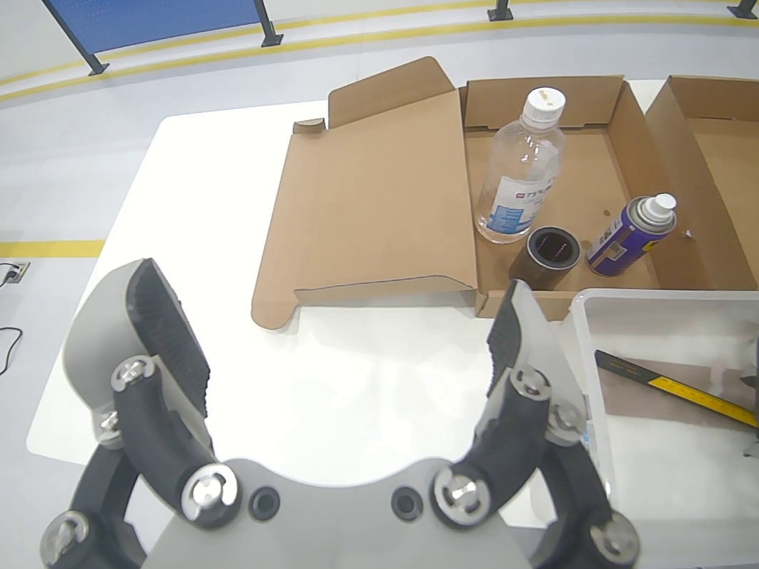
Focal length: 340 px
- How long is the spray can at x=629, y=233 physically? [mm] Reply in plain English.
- I'd put the spray can at x=629, y=233 at 113 millimeters.
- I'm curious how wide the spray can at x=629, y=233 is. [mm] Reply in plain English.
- Looks like 45 millimeters.
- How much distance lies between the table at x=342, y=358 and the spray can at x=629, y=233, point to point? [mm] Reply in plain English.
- approx 315 millimeters
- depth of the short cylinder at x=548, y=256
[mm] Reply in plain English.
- The camera is 345 millimeters from the short cylinder at x=548, y=256.
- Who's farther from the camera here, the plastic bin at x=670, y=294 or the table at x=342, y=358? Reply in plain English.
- Probably the table.
